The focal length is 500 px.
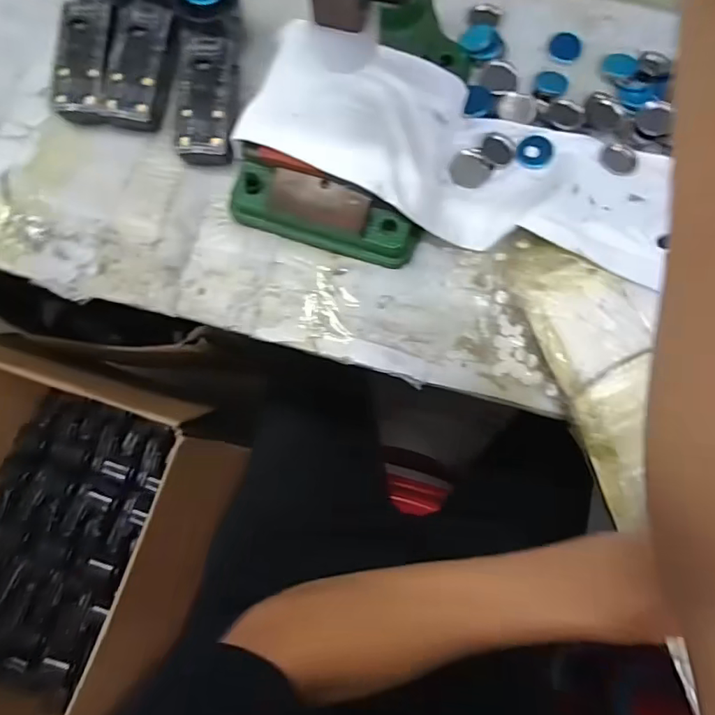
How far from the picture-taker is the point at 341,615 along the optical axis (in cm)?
31.4

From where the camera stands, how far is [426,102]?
1.238 feet

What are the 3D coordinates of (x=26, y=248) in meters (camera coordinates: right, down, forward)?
(-0.281, -0.095, 0.443)

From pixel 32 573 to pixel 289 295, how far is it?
97.1 cm

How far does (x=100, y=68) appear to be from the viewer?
427mm

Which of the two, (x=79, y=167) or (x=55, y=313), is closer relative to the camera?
(x=79, y=167)

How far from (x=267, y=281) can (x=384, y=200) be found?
0.117 metres

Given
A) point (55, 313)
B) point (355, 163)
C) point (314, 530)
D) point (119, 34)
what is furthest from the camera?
point (55, 313)

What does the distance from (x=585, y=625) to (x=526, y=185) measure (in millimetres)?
320

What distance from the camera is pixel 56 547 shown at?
1023mm

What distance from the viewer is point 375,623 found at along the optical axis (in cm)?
31.2

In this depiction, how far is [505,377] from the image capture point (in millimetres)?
378

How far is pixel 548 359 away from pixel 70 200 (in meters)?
0.418

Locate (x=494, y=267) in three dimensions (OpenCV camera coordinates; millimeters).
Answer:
(109, -72, 384)

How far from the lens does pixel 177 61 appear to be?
42.0cm

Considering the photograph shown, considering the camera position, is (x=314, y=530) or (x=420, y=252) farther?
(x=314, y=530)

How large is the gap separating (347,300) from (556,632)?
0.869 ft

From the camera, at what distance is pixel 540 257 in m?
0.374

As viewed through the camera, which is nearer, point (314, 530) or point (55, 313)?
point (314, 530)

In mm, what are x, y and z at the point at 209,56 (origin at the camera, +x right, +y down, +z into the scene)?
(-123, -254, 413)

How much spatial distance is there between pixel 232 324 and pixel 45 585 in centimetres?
91.3

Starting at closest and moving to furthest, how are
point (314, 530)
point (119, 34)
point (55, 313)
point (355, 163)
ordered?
point (355, 163), point (119, 34), point (314, 530), point (55, 313)

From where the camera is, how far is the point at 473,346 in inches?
15.15
